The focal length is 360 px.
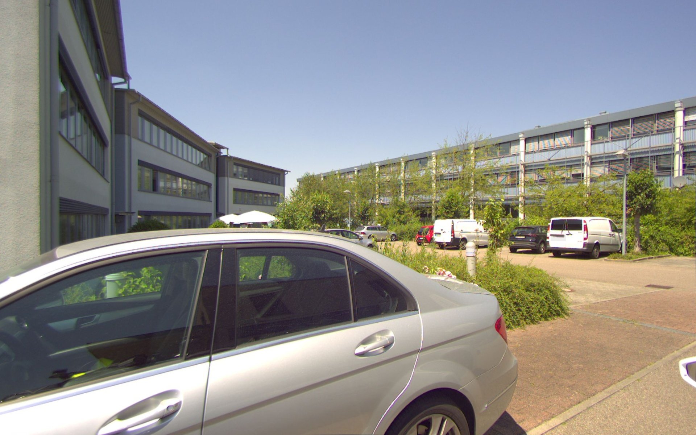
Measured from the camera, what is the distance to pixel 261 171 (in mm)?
52761

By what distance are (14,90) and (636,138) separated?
36.2 m

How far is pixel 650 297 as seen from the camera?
7459 mm

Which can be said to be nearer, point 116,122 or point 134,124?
point 116,122

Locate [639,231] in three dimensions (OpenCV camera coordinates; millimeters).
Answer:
(15159, 583, 18753)

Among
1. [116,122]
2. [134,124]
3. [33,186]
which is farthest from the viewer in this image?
[134,124]

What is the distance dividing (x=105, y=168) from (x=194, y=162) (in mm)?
17868

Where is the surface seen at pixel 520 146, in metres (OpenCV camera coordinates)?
(17.07, -7.10, 35.88)

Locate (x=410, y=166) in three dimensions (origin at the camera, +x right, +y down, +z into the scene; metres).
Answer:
(7.45, -6.38, 44.28)

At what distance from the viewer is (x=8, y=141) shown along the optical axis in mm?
5605

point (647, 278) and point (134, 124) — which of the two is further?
point (134, 124)

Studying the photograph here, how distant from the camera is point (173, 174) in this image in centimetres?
3019

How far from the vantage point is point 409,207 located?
44285 millimetres

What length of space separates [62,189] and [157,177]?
20701 millimetres

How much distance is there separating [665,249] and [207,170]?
38.8m

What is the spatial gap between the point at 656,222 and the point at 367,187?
28013 millimetres

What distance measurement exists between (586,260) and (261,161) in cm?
4413

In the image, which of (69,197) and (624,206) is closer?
(69,197)

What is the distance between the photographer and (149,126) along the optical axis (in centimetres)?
2573

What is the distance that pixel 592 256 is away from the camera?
16188 mm

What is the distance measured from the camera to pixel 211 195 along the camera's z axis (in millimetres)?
41113

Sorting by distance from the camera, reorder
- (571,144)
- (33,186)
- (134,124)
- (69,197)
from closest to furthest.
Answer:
(33,186), (69,197), (134,124), (571,144)

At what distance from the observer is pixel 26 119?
571 centimetres
